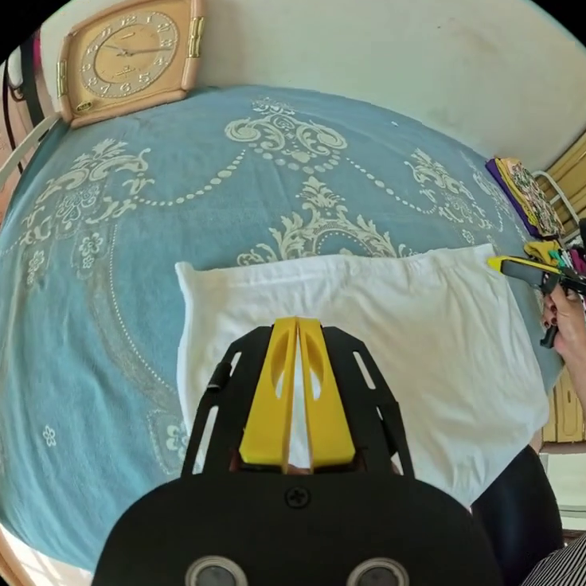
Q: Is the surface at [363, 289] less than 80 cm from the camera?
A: Yes
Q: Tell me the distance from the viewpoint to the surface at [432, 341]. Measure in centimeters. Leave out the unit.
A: 35.6
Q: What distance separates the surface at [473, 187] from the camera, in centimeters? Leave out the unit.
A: 75.5
